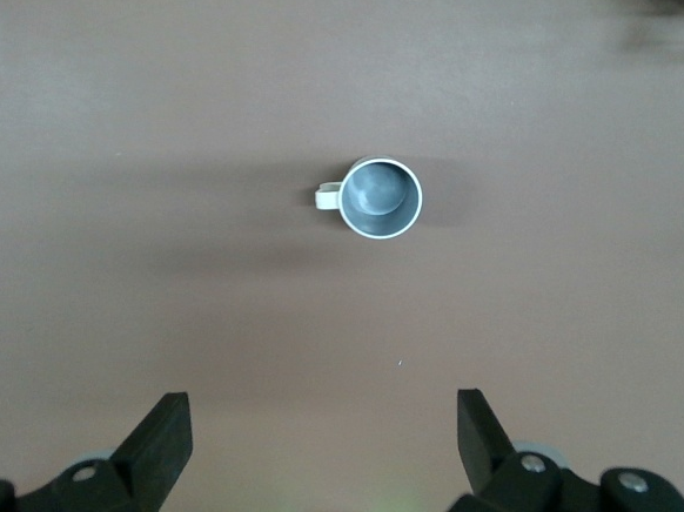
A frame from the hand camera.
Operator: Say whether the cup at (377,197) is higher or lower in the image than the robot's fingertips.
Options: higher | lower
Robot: higher
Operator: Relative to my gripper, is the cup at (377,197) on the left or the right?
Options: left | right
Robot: right
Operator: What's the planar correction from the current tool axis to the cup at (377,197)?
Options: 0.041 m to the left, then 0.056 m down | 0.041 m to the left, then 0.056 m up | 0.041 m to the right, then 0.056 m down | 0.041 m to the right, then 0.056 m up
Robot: 0.041 m to the right, then 0.056 m up
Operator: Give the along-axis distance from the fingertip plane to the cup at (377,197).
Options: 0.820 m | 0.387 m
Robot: 0.387 m
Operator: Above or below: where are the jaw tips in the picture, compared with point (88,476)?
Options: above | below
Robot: above
